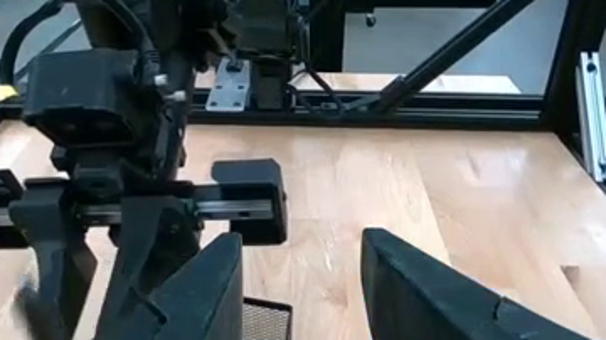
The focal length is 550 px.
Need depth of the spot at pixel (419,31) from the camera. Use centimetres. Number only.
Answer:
319.5
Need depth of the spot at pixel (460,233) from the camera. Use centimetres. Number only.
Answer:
53.0
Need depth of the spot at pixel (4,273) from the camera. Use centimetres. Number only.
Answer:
45.1
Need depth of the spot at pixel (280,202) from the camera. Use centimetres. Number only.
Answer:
26.4
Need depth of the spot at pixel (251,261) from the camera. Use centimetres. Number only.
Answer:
48.1
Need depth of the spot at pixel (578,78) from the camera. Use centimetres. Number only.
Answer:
65.4
